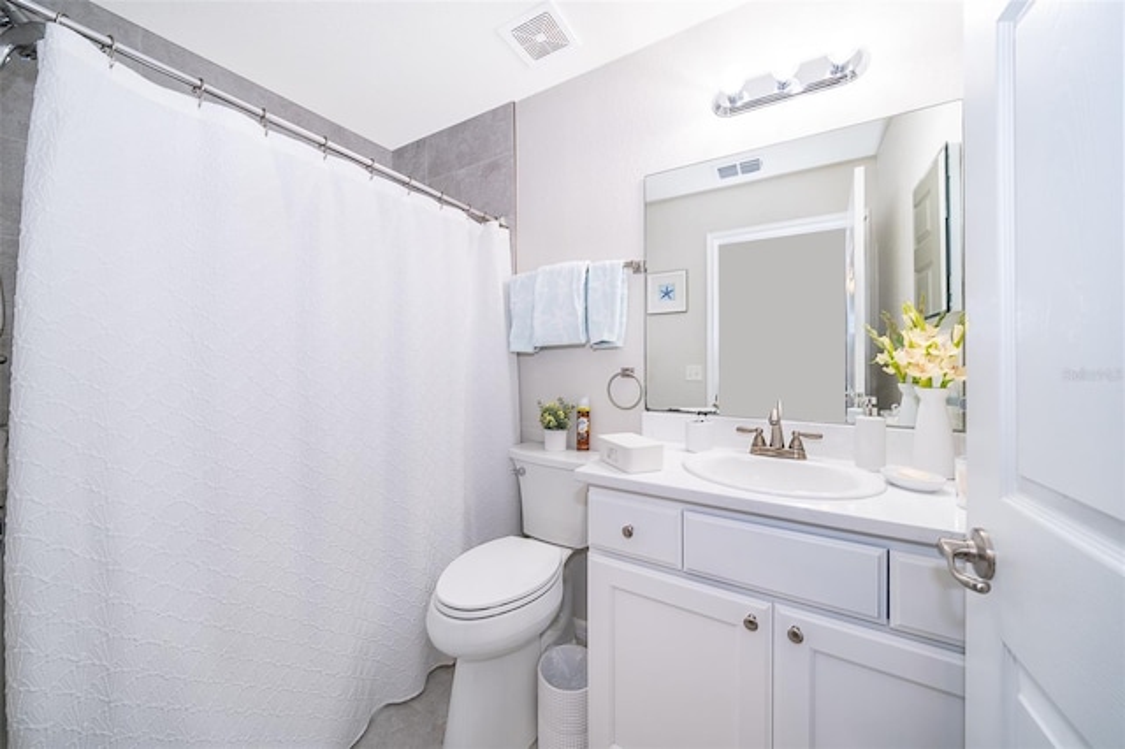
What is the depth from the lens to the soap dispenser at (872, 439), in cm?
106.2
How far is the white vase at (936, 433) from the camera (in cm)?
97.6
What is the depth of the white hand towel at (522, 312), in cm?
173.0
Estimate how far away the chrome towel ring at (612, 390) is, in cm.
157.6
